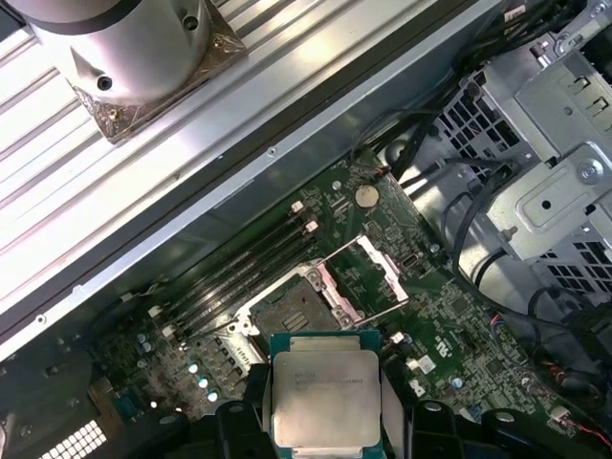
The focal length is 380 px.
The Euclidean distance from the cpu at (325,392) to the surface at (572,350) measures 0.267 metres.
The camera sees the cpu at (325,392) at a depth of 0.151 metres.
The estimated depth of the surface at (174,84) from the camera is 0.349 metres.
